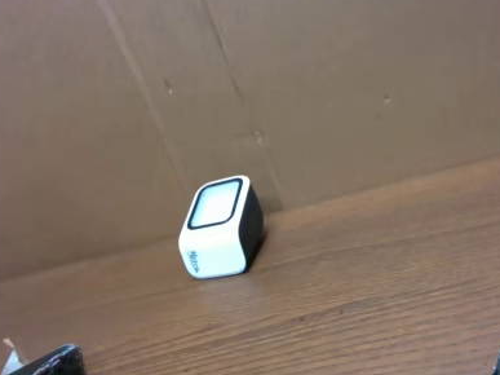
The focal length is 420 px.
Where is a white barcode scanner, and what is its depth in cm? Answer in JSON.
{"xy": [220, 237], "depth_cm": 51.4}
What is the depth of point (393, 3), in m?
0.51
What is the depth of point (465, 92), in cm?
54.6
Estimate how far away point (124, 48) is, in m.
0.60
